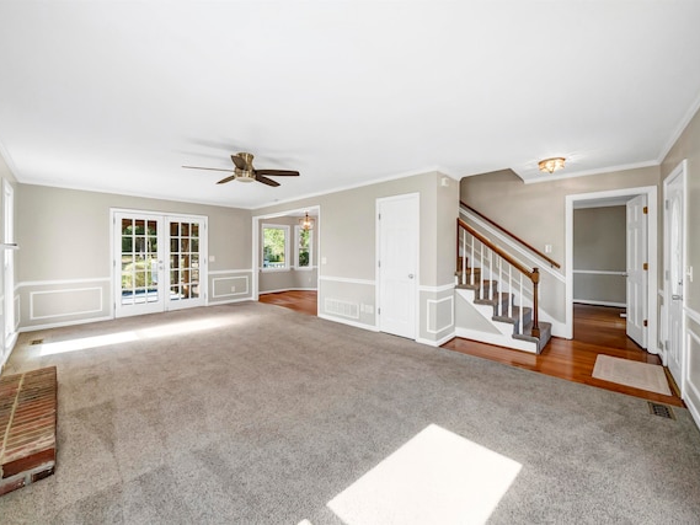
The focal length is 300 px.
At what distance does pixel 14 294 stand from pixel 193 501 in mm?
5041

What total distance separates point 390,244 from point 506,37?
318 centimetres

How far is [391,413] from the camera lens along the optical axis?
8.04 feet

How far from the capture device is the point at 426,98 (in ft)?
7.75

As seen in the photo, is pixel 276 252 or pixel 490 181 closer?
pixel 490 181

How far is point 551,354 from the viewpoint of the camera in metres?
3.88

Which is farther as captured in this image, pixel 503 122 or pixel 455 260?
pixel 455 260

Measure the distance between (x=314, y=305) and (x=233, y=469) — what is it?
5.45 metres

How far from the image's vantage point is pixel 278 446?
6.58 feet

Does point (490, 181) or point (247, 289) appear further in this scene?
point (247, 289)

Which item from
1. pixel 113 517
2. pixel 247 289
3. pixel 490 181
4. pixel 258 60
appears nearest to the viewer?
pixel 113 517

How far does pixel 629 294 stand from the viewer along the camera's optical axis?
15.3 ft

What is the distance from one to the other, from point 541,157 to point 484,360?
255cm

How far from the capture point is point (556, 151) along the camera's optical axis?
358cm

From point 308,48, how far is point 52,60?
1606 millimetres

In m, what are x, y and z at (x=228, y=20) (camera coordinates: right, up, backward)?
(-0.62, 1.23, -1.52)

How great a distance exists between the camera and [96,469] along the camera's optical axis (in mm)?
1756

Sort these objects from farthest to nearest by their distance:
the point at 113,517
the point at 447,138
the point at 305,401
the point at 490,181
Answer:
the point at 490,181, the point at 447,138, the point at 305,401, the point at 113,517

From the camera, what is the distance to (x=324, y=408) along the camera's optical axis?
250 centimetres

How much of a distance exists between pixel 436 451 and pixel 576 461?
2.75 feet

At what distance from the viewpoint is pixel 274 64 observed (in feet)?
6.23

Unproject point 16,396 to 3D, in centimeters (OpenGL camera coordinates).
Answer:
(-269, -108, -234)

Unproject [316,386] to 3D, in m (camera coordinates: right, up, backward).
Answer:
(-0.33, -1.19, -2.91)
